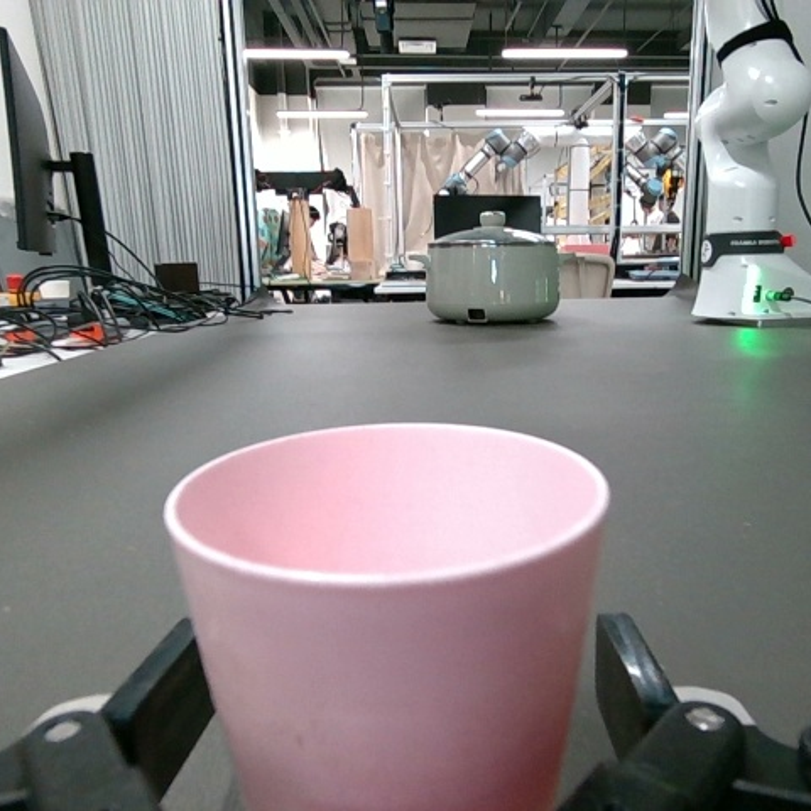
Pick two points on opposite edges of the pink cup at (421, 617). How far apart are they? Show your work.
Actual size: about 6.0 cm
Opposite edges: (193, 617), (588, 617)
Size in the image = 588 - 193 = 395 px
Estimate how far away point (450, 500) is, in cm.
14.8
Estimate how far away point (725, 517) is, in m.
0.298
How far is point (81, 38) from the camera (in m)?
2.622
